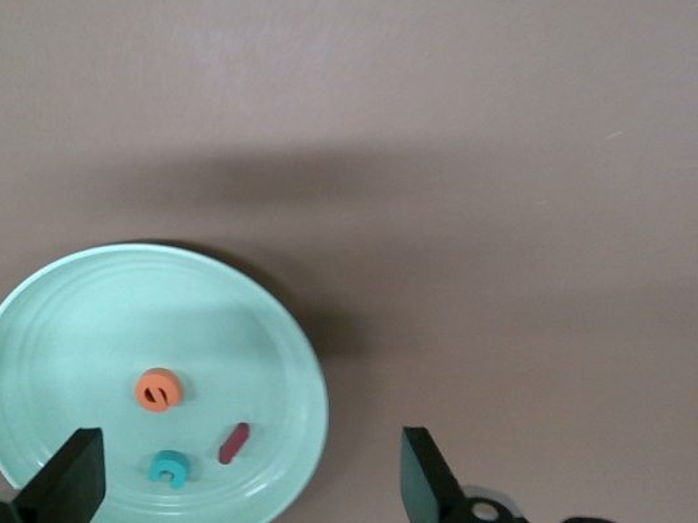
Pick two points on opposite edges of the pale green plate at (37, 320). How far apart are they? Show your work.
Physical size ≈ 19.6 cm
Edge pixels: (8, 296), (295, 498)
Size in pixels = √((295 − 8)² + (498 − 296)²) = 351 px
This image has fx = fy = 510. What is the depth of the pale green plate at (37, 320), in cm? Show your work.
Distance = focal length × physical size ÷ size in pixels = 510 × 19.6 ÷ 351 = 28.5 cm
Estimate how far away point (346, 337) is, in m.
0.295
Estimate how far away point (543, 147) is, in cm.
26.5
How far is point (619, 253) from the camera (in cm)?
28.1
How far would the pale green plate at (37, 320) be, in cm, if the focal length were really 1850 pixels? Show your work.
Distance = focal length × physical size ÷ size in pixels = 1850 × 19.6 ÷ 351 = 103.3 cm
